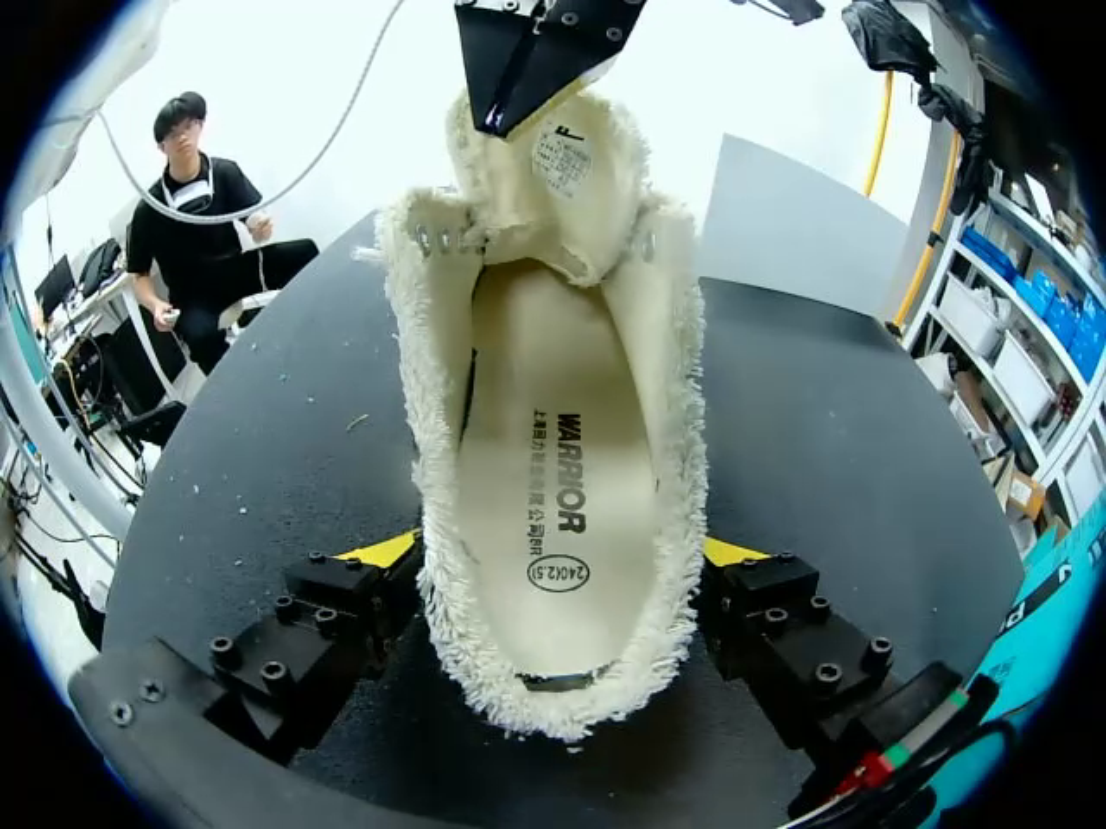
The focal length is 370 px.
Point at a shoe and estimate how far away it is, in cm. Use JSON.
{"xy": [543, 289], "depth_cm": 14.5}
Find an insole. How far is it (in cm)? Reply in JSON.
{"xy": [559, 493], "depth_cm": 10.8}
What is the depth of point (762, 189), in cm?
24.0
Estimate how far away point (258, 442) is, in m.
0.140
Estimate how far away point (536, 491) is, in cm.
10.8
